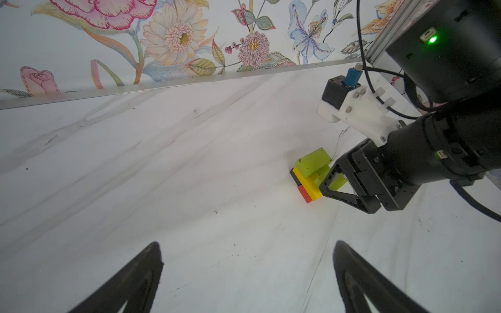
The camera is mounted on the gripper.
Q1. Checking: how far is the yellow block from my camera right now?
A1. Somewhere near 11.4 inches.

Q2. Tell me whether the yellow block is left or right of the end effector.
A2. Should be right.

